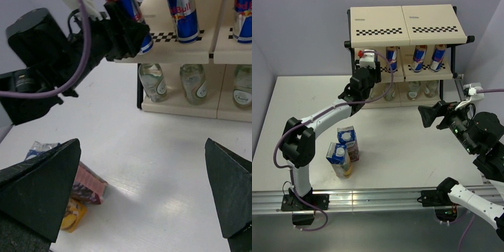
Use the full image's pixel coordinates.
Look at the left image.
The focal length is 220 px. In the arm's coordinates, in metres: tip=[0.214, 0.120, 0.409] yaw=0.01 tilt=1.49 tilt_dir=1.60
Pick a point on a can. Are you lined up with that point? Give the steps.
Can: at (128, 11)
Going straight down, the gripper lands at: (204, 230)
Offset right in the image ≈ -0.058 m
Offset up in the image ≈ 0.319 m
Image right, in the arm's axes = (cos(yaw), sin(yaw)) = (cos(0.01), sin(0.01)) = (1.000, 0.010)
Image up, in the arm's axes = (-sin(yaw), cos(yaw)) = (-0.010, 1.000)
Move = offset right × image right + offset up × image up = -0.058 × (1.000, 0.010) + 0.319 × (-0.010, 1.000) = (-0.061, 0.318) m
New position = tip + move = (0.214, 0.120) + (-0.061, 0.318) = (0.153, 0.438) m
Distance to move = √((-0.061)² + 0.318²) = 0.324 m
Lined up (within 0.02 m)? 0.324 ≥ 0.02, so no
